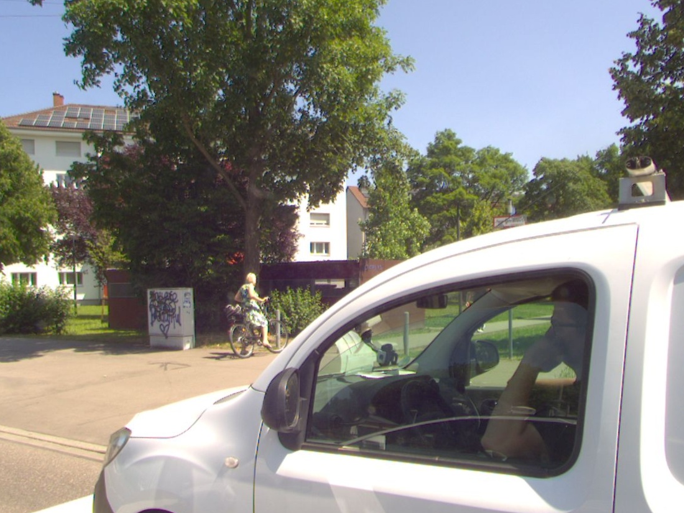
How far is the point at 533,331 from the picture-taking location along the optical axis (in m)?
1.75

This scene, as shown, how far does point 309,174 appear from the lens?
1540cm

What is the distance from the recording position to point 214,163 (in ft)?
51.4

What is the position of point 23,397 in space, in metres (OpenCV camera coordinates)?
(-4.51, 1.91, 8.39)

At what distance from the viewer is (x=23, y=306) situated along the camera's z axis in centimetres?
1950

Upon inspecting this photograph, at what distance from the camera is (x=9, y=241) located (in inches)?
1107

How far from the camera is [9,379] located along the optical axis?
980 cm

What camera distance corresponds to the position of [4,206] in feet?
95.2

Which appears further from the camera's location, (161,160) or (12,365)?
(161,160)

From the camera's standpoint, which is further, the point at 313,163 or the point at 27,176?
the point at 27,176

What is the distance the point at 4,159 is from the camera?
30.4 metres

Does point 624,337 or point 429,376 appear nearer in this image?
point 624,337

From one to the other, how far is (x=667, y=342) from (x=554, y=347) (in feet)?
1.14

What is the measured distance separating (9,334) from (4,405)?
12341 millimetres

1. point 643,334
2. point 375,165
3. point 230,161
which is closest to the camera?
point 643,334

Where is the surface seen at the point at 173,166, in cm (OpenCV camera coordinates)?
(-476, -242, 1723)

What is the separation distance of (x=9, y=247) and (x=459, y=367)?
29.8 m

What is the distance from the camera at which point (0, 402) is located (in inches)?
317

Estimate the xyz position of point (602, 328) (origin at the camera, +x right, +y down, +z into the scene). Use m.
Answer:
(0.66, 0.18, 1.57)

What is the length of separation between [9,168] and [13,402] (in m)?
25.1

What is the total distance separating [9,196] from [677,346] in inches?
1295

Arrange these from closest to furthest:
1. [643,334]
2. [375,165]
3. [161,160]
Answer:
1. [643,334]
2. [161,160]
3. [375,165]

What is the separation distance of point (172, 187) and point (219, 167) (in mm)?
1293
